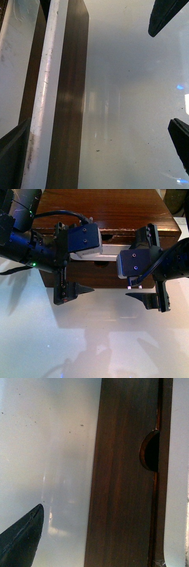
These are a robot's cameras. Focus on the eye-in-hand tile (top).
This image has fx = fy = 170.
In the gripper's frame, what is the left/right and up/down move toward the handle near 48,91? 0.029 m left, 0.020 m up
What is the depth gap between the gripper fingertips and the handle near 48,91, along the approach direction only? 0.006 m
